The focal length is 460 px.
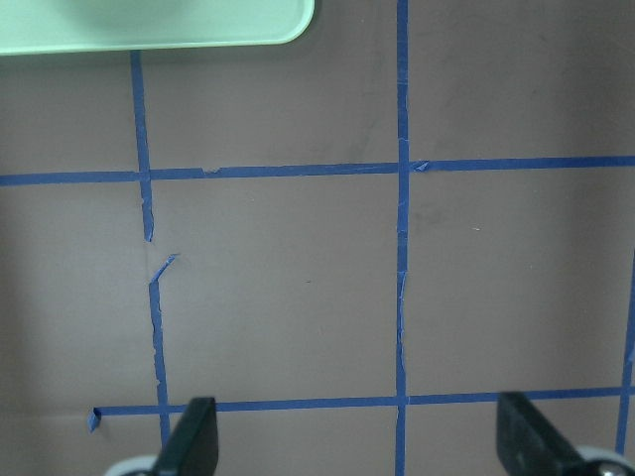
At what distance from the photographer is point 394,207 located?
43.9cm

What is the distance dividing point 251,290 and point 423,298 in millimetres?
169

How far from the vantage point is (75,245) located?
0.436m

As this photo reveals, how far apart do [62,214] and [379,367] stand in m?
0.340

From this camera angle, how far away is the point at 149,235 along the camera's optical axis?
43.6 centimetres

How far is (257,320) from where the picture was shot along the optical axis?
1.491 ft

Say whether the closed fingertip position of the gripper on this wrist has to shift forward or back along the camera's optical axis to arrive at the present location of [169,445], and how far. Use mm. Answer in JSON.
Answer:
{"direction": "back", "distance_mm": 44}

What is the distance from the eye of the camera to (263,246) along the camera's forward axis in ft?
1.448

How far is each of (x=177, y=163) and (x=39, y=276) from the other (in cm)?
17.4

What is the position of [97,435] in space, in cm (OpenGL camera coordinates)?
(-22.7, -20.1, -47.1)

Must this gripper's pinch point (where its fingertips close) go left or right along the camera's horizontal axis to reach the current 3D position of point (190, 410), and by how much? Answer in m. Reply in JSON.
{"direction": "left", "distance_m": 0.050}

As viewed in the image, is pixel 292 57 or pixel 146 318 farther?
pixel 146 318

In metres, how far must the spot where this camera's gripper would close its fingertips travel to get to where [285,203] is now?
0.293

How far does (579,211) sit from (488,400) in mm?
210

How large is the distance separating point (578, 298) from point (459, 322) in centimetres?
12.2

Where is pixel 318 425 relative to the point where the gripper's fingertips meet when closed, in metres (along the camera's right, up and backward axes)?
(-0.012, -0.135, -0.315)

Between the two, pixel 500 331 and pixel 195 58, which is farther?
pixel 500 331

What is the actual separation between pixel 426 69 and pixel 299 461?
1.343 ft

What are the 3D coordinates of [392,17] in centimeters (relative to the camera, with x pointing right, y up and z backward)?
(6.5, 19.8, -40.9)

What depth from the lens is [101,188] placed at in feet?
1.403

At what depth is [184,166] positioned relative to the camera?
426 mm

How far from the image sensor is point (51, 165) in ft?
1.387

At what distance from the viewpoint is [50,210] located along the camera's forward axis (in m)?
0.430

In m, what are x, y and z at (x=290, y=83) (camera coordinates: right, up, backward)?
(-0.026, 0.141, -0.416)

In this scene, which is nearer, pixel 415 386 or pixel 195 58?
pixel 195 58
